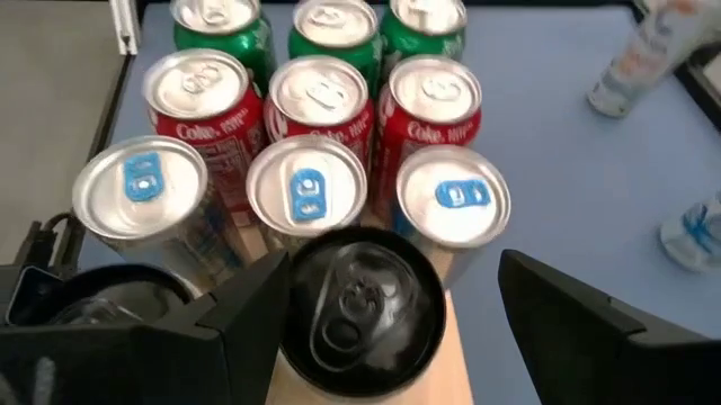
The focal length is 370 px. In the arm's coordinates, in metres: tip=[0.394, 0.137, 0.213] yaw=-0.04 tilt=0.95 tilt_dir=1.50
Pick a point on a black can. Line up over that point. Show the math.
Black can: pixel (366, 309)
Spot straight below the gripper: (393, 287)
Gap right in the image ≈ -0.009 m
Gap up in the image ≈ -0.007 m
Image right, in the arm's axes = (cos(yaw), sin(yaw)) = (cos(-0.04), sin(-0.04)) = (0.999, -0.040)
Image up, in the arm's axes = (-sin(yaw), cos(yaw)) = (0.040, 0.999)
Move = gap right * image right + gap up * image up = -0.009 * (0.999, -0.040) + (-0.007) * (0.040, 0.999) = (-0.009, -0.007) m
Target = tip + move = (0.394, 0.137) + (-0.009, -0.007) = (0.385, 0.130) m
Distance to move = sqrt((-0.009)^2 + (-0.007)^2) = 0.011 m
Lined up already (within 0.02 m)? 0.011 < 0.02, so yes
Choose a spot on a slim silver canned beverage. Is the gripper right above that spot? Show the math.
Slim silver canned beverage: pixel (149, 207)
Spot straight below the gripper: (393, 287)
Gap right in the image ≈ -0.098 m
Gap up in the image ≈ 0.036 m
Image right, in the arm's axes = (cos(yaw), sin(yaw)) = (cos(-0.04), sin(-0.04)) = (0.999, -0.040)
Image up, in the arm's axes = (-sin(yaw), cos(yaw)) = (0.040, 0.999)
Move = gap right * image right + gap up * image up = -0.098 * (0.999, -0.040) + 0.036 * (0.040, 0.999) = (-0.096, 0.040) m
Target = tip + move = (0.394, 0.137) + (-0.096, 0.040) = (0.298, 0.177) m
Distance to move = sqrt((-0.096)^2 + 0.040^2) = 0.104 m
Lined up (within 0.02 m)? 0.104 >= 0.02, so no
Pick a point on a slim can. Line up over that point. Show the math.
Slim can: pixel (452, 213)
Spot straight below the gripper: (393, 287)
Gap right in the image ≈ 0.030 m
Gap up in the image ≈ 0.042 m
Image right, in the arm's axes = (cos(yaw), sin(yaw)) = (cos(-0.04), sin(-0.04)) = (0.999, -0.040)
Image up, in the arm's axes = (-sin(yaw), cos(yaw)) = (0.040, 0.999)
Move = gap right * image right + gap up * image up = 0.030 * (0.999, -0.040) + 0.042 * (0.040, 0.999) = (0.032, 0.041) m
Target = tip + move = (0.394, 0.137) + (0.032, 0.041) = (0.426, 0.178) m
Distance to move = sqrt(0.032^2 + 0.041^2) = 0.052 m
Lined up already (within 0.02 m)? 0.052 >= 0.02, so no
